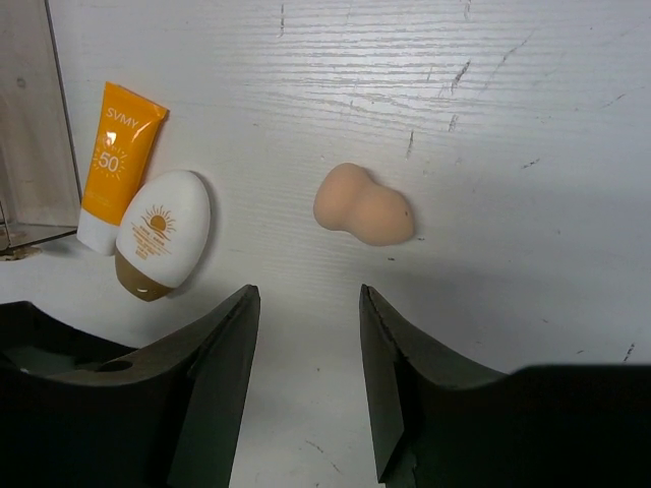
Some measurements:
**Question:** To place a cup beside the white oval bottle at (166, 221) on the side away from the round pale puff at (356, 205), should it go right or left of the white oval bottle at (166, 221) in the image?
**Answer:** left

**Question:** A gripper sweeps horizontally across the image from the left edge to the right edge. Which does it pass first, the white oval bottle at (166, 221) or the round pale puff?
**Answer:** the white oval bottle

